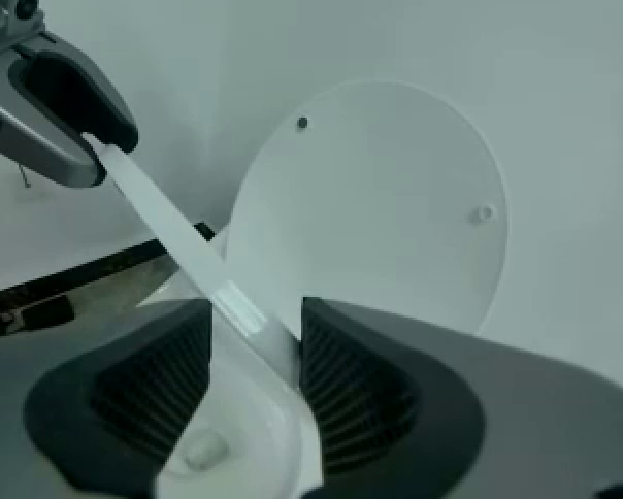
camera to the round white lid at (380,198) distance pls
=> Approx. 0.383 m.
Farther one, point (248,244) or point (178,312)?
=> Point (248,244).
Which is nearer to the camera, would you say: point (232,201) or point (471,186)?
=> Point (471,186).
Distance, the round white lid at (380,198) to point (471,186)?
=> Approx. 0.108 m.
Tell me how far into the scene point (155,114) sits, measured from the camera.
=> Approx. 0.749 m.
